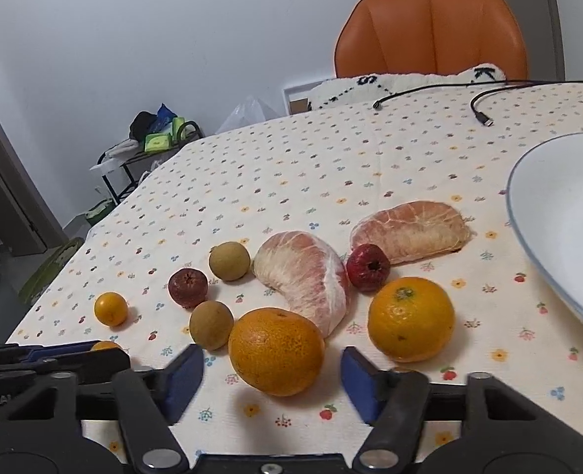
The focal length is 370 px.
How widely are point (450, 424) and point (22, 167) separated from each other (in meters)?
2.890

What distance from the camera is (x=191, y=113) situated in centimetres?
188.1

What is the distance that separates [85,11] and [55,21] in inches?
10.11

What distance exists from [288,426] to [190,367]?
0.213ft

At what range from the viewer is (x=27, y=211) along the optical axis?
2316 mm

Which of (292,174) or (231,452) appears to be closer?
(231,452)

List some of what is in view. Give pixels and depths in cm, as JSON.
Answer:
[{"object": "empty white plate", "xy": [578, 213], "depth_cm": 18.6}, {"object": "small red fruit", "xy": [368, 266], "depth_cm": 19.8}]

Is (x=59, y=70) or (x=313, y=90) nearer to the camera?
(x=313, y=90)

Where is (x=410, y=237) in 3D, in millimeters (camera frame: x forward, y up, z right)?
(212, 0, 70)

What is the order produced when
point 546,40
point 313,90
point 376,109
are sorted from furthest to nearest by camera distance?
point 546,40 > point 313,90 > point 376,109

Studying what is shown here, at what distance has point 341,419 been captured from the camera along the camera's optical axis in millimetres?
146

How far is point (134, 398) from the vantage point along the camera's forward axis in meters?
0.074

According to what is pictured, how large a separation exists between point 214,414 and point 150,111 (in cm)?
206.6

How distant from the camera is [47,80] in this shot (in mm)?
1854

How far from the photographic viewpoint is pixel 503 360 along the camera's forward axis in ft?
0.466

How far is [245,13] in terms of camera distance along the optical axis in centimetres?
150.3

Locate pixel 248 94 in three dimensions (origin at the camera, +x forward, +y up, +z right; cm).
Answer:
(175.7, 71.5, -21.0)

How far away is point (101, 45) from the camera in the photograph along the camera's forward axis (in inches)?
66.38
